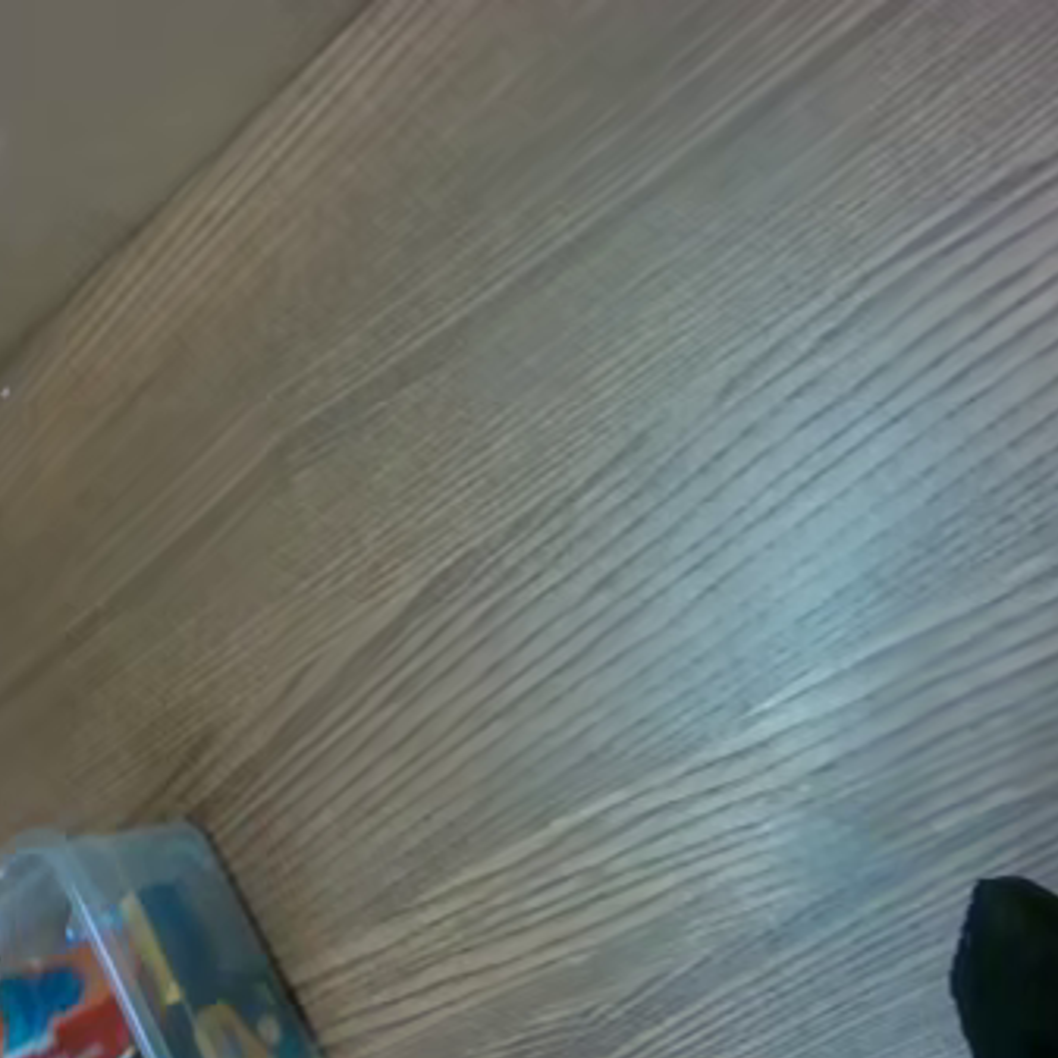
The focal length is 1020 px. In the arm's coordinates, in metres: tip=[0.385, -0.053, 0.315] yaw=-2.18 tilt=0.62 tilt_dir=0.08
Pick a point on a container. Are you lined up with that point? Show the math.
Container: at (124, 893)
Going straight down, the gripper lands at: (813, 681)
Gap right in the picture ≈ -0.292 m
Gap up in the picture ≈ -0.104 m
Picture right, in the arm's axes = (cos(yaw), sin(yaw)) = (cos(-2.18), sin(-2.18)) = (-0.572, -0.820)
Picture up, in the arm's axes = (-sin(yaw), cos(yaw)) = (0.820, -0.572)
Move = gap right × picture right + gap up × picture up = -0.292 × (-0.572, -0.820) + (-0.104) × (0.820, -0.572) = (0.082, 0.299) m
Target = tip + move = (0.385, -0.053) + (0.082, 0.299) = (0.467, 0.246) m
Length of the move = √(0.082² + 0.299²) = 0.310 m
Lined up (within 0.02 m)? 0.310 ≥ 0.02, so no
